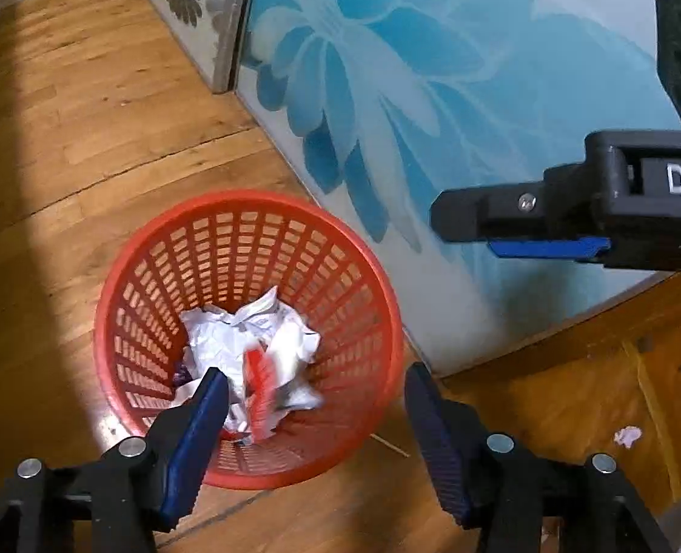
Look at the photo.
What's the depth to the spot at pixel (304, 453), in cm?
30.7 centimetres
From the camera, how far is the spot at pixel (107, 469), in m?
0.066 metres
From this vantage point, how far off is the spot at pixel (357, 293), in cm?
39.4 centimetres
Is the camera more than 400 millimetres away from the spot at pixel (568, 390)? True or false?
true
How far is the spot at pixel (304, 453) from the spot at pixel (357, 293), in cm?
17.1 centimetres
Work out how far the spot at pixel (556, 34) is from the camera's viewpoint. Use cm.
24.1 centimetres
